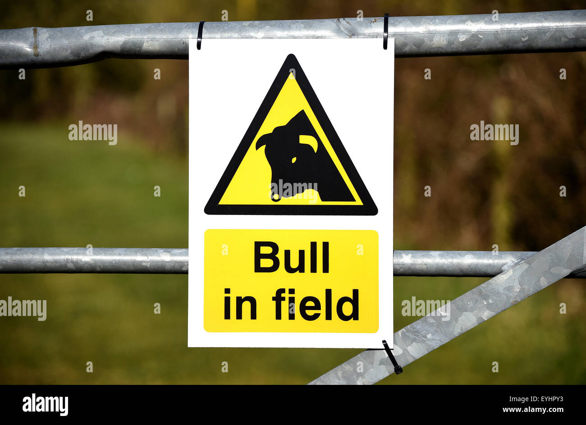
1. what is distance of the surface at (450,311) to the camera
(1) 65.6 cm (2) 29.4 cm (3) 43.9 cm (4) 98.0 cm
(1) 65.6 cm
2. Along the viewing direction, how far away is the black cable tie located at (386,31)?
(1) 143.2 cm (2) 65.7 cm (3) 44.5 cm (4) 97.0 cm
(2) 65.7 cm
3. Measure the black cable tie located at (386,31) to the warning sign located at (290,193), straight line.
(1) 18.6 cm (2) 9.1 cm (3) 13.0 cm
(1) 18.6 cm
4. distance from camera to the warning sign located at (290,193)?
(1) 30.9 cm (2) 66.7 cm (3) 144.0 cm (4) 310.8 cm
(2) 66.7 cm
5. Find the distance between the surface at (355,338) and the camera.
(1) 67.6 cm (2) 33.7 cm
(1) 67.6 cm
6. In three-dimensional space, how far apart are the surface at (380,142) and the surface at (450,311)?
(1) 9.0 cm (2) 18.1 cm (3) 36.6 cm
(2) 18.1 cm
